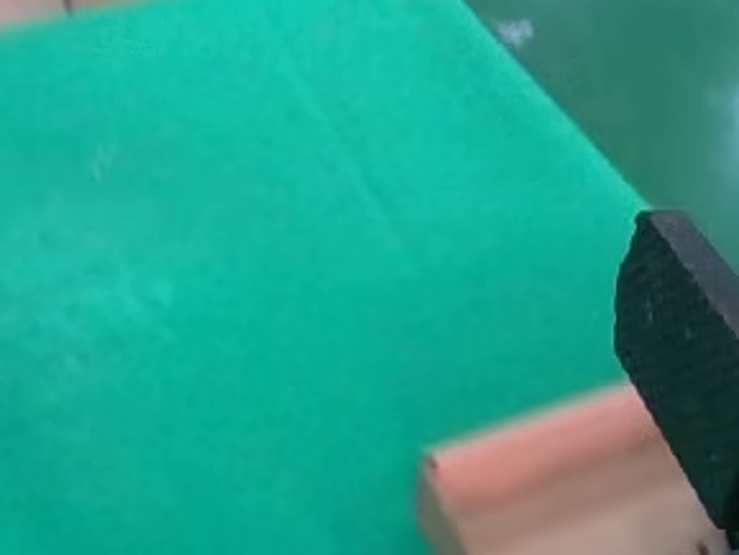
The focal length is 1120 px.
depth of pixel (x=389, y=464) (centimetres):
56.0
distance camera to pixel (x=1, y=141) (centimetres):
71.1
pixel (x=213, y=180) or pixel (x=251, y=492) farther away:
pixel (x=213, y=180)
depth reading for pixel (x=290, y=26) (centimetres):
81.6
